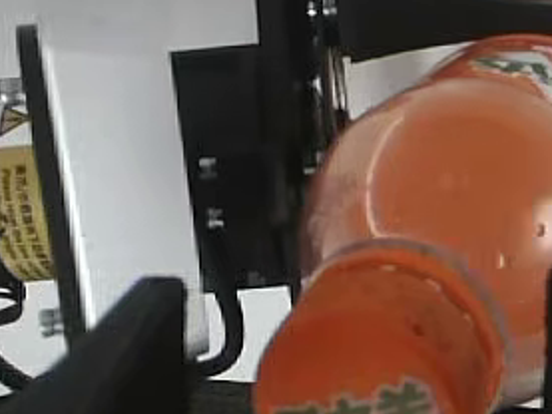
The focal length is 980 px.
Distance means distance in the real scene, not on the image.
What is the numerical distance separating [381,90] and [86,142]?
0.652 ft

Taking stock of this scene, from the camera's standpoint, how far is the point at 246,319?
41.8 cm

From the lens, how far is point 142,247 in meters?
0.191

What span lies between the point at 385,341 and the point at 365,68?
0.815 ft

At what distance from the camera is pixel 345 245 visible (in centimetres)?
15.7

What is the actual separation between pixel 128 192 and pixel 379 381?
0.077 metres

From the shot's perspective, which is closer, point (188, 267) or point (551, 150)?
point (551, 150)

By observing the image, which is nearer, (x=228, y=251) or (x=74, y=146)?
(x=74, y=146)

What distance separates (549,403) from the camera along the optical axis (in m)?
0.114

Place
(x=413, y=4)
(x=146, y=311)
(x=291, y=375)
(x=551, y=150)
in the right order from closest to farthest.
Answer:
(x=146, y=311)
(x=291, y=375)
(x=551, y=150)
(x=413, y=4)

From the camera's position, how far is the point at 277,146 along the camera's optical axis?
24.0 cm

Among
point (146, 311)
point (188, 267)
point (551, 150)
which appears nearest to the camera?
point (146, 311)

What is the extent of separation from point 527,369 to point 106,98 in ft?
0.293

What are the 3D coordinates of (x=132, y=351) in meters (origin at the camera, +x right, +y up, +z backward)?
(-0.014, -0.014, -0.099)

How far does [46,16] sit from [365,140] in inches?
2.46

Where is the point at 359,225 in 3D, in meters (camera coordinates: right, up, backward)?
(0.014, -0.003, -0.158)

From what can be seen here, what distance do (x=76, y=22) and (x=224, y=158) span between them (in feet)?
0.217

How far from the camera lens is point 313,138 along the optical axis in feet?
0.814

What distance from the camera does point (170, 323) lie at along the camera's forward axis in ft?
0.362

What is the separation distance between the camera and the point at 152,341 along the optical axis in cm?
10.4

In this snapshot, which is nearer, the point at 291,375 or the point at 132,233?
the point at 291,375

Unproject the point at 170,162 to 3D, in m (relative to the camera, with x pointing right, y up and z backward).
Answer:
(-0.020, 0.009, -0.188)

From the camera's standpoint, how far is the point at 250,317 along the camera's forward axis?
418mm
